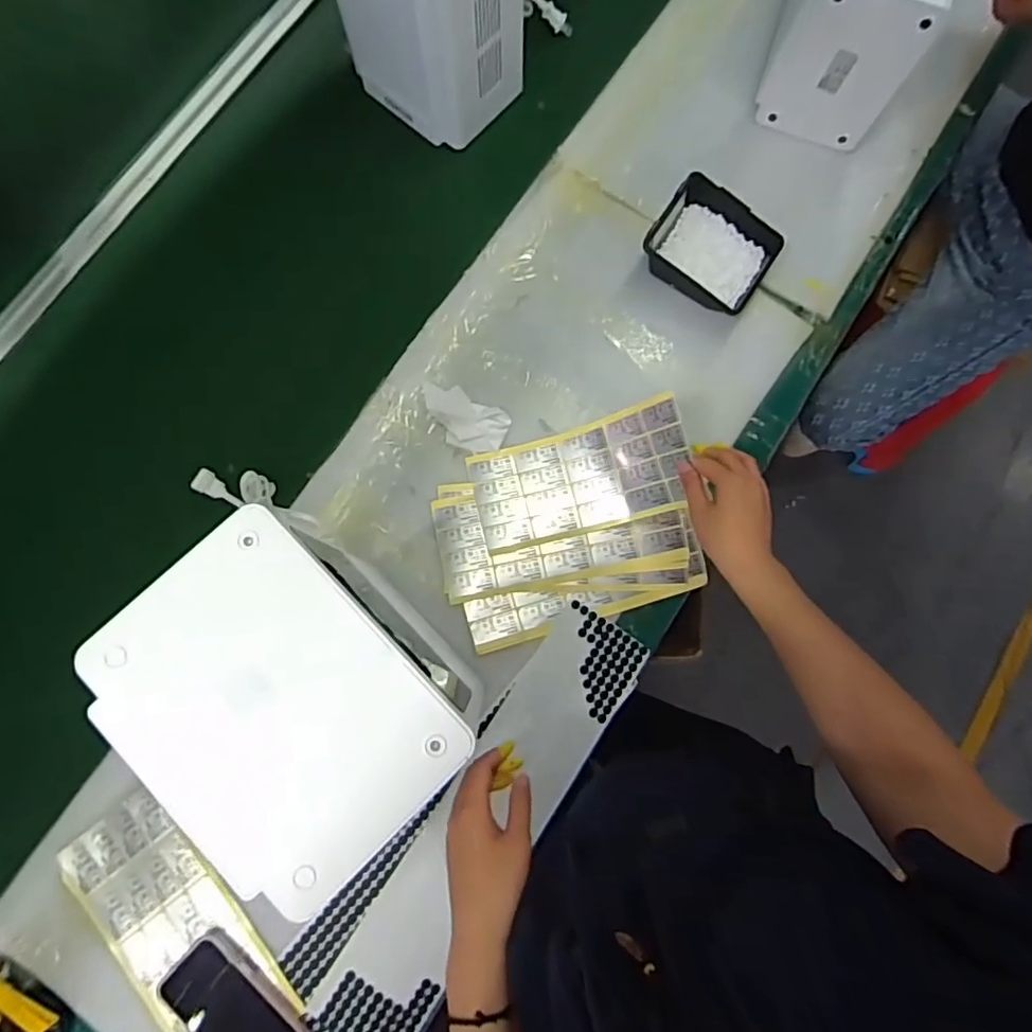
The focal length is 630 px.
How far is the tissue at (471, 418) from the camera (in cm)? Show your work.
Opposite edges: (421, 388), (507, 434)
True span ≈ 11.4 cm
Span in the image = √((507 - 421)² + (434 - 388)²) = 98 px
Distance = focal length × true span / span in the image = 630 × 11.4 / 98 = 73.3 cm
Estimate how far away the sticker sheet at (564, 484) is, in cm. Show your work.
Opposite edges: (475, 501), (686, 444)
True span ≈ 24.0 cm
Span in the image = √((686 - 475)² + (501 - 444)²) = 219 px
Distance = focal length × true span / span in the image = 630 × 24.0 / 219 = 69.0 cm
